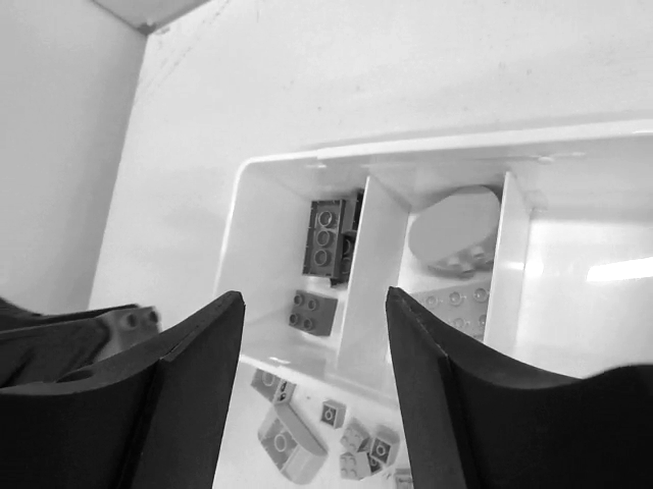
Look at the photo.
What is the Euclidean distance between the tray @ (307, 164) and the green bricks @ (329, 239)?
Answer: 0.070 meters.
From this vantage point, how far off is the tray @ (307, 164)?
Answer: 0.273 meters.
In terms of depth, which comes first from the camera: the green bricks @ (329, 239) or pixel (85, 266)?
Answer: The green bricks @ (329, 239).
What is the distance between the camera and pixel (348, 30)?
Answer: 0.391 meters.
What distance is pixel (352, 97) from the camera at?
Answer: 0.370 meters.
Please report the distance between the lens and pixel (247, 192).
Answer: 0.305 meters.
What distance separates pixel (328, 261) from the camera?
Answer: 0.319 meters.
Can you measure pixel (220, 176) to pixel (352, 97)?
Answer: 0.186 meters.
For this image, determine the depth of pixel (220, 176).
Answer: 0.469 meters.
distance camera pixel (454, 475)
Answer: 0.073 meters.
